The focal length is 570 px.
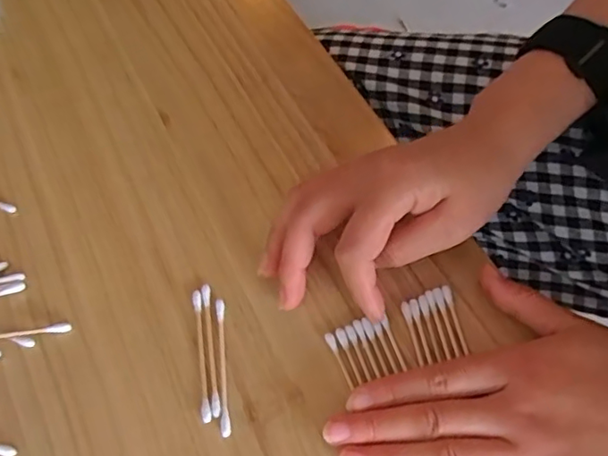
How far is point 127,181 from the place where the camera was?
35.9cm

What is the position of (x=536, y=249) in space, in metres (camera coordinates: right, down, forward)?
(0.158, 0.015, 0.386)

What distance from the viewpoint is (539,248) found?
1.267 ft

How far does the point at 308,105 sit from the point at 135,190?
0.415 feet

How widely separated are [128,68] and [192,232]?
0.150 meters

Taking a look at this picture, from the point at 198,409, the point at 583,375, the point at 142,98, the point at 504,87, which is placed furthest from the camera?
the point at 142,98

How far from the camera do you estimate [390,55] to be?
40.5 centimetres

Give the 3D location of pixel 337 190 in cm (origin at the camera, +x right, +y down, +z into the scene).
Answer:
(1.7, -1.9, 29.5)

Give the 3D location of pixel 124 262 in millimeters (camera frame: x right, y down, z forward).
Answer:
(-104, 20, 330)

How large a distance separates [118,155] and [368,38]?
0.655ft

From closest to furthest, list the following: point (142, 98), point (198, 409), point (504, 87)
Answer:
point (198, 409) → point (504, 87) → point (142, 98)

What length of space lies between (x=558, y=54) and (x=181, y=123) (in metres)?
0.233

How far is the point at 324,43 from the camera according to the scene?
425 mm

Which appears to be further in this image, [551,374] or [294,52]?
[294,52]

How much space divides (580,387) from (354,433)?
0.105 meters

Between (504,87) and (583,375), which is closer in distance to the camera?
(583,375)

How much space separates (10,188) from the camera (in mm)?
360

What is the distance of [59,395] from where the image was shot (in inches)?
11.62

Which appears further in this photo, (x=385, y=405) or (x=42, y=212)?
(x=42, y=212)

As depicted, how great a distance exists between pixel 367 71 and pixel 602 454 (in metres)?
0.276

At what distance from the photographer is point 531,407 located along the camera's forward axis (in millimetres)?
259

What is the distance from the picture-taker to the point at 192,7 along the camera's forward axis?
437mm

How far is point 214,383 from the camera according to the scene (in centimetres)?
29.3
